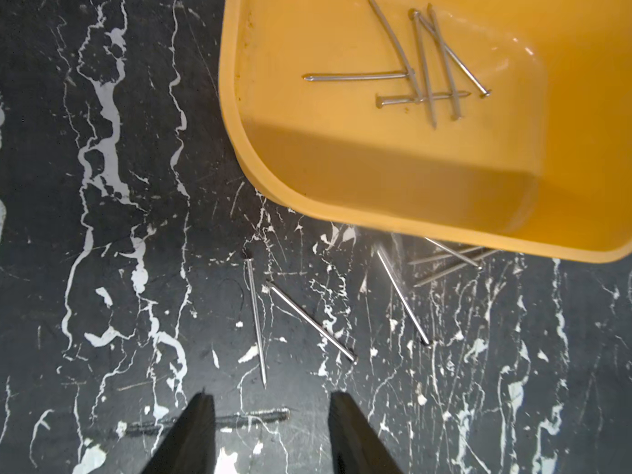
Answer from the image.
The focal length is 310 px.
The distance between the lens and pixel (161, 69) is 16.0 cm.
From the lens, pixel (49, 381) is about 13.9 cm away.
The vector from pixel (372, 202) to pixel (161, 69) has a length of 14.2 cm.
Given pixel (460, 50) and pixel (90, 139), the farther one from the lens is pixel (460, 50).
